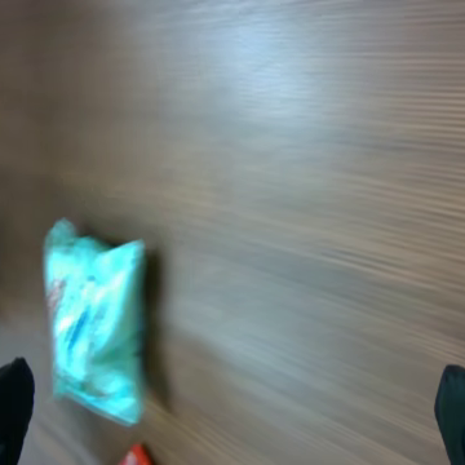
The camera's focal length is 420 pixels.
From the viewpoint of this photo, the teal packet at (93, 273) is 25cm away.
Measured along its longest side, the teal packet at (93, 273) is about 11cm.
